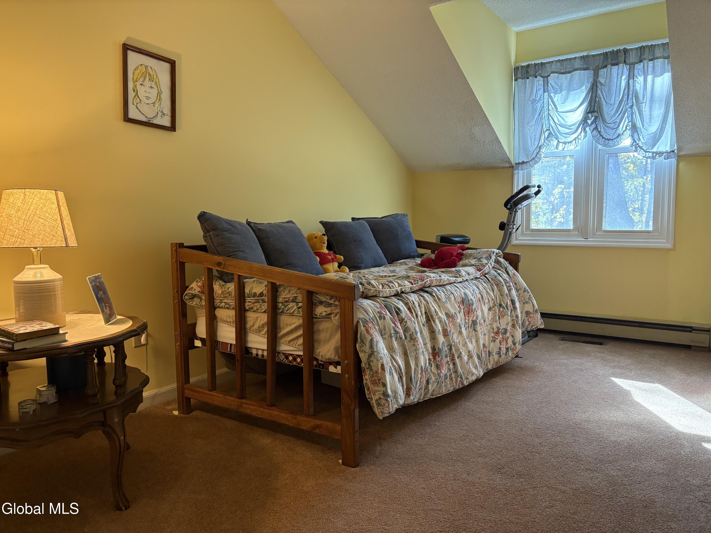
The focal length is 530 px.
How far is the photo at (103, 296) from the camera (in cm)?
193.3
